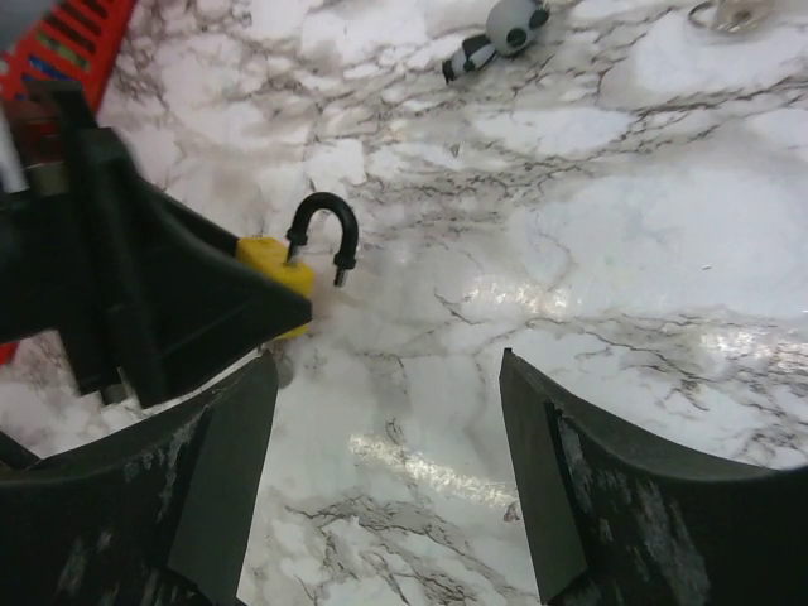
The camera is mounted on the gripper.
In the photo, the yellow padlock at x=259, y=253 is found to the left of the gripper.
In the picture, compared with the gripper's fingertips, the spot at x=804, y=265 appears higher.
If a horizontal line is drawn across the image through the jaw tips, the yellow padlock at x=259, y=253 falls above it.
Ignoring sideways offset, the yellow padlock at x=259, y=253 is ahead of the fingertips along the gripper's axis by 9.3 cm.
